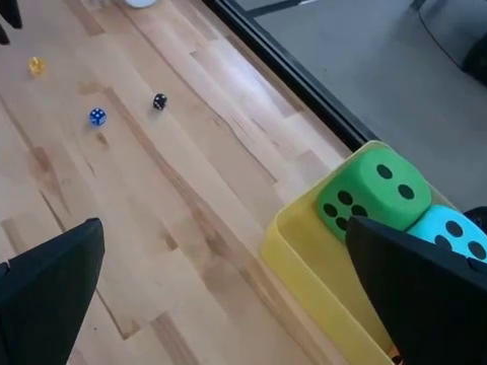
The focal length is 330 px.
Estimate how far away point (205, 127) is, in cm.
41.6
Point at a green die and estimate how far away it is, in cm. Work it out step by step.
Pixel: (379, 191)
Opposite edges: (336, 234), (411, 164)
Apparent size = √((411 − 336)² + (234 − 164)²) = 103 px
Physical size ≈ 10.4 cm
Depth = focal length × physical size / apparent size = 330 × 10.4 / 103 = 33.3 cm
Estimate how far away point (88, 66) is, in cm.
43.0
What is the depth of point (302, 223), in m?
0.372
